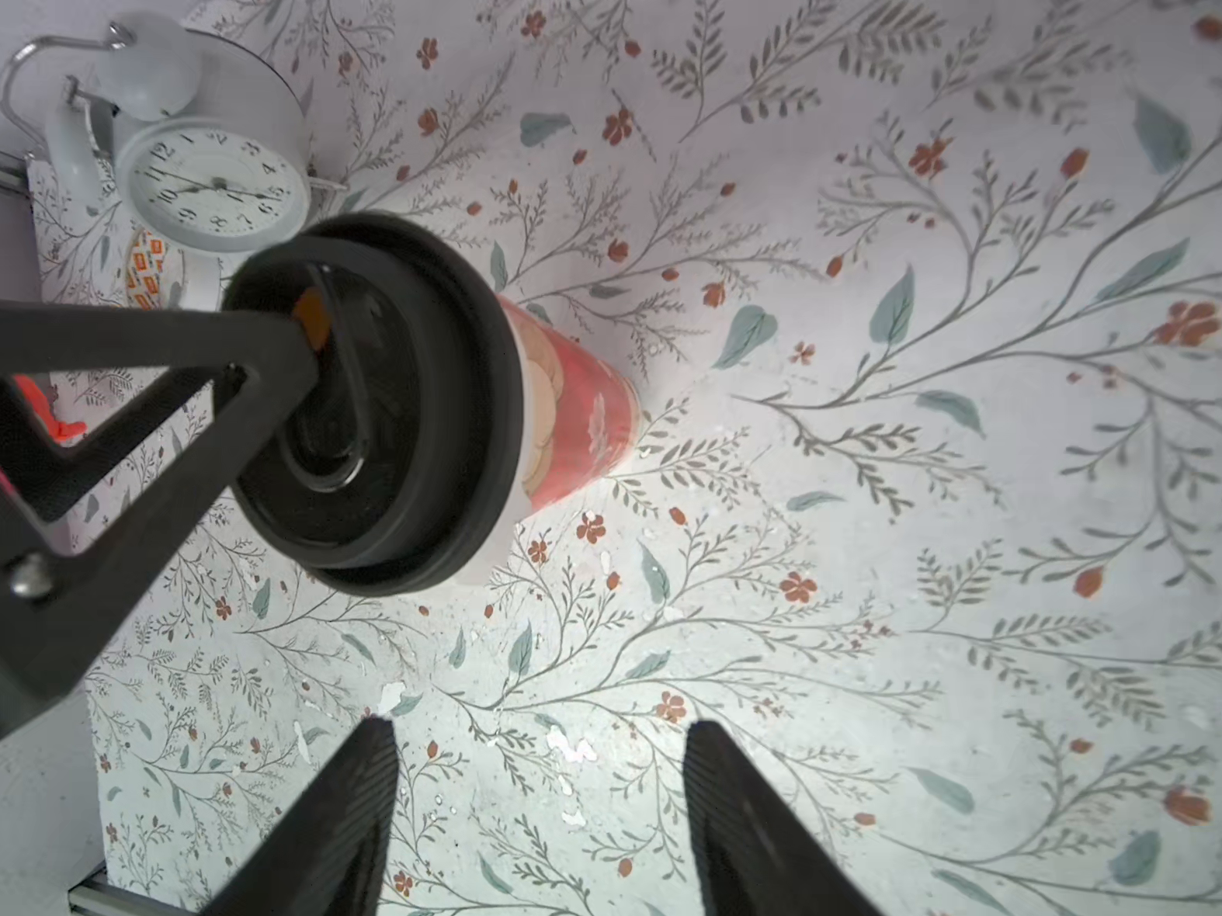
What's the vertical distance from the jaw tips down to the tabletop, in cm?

19.1 cm

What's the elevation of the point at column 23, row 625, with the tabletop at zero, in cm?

23.5 cm

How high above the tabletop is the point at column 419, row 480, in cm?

18.9 cm

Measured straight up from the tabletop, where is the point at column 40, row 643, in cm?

23.3 cm

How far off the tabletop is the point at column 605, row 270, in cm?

0.0 cm

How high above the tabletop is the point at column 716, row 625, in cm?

0.0 cm

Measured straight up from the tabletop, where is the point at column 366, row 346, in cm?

18.6 cm

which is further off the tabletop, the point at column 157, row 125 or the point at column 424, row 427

The point at column 424, row 427

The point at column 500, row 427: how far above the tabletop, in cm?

17.4 cm

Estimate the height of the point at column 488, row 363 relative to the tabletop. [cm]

17.4 cm

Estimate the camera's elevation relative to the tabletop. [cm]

27.5 cm

